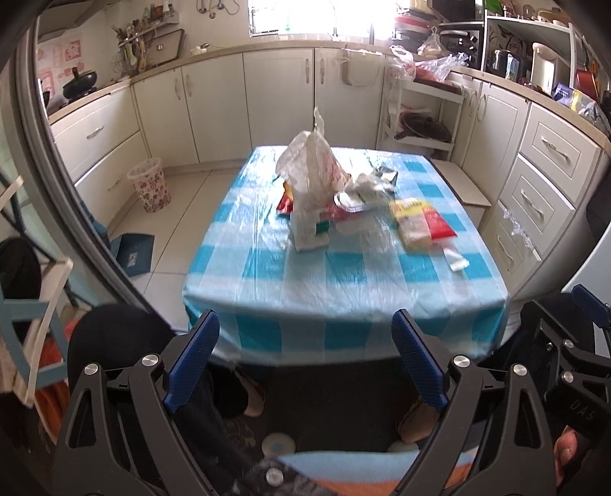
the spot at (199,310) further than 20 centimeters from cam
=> yes
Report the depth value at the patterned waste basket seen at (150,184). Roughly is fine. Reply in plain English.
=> In this image, the depth of the patterned waste basket seen at (150,184) is roughly 102 centimeters.
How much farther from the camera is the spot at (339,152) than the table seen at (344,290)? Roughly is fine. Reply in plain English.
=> The distance from the camera to the spot at (339,152) exceeds that to the table seen at (344,290) by 30 centimeters.
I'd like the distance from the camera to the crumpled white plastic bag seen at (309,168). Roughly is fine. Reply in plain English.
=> From where the picture was taken, the crumpled white plastic bag seen at (309,168) is about 31 centimeters away.
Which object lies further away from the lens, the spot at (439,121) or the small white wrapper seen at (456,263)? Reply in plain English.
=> As for the spot at (439,121) and the small white wrapper seen at (456,263), the farther away is the spot at (439,121).
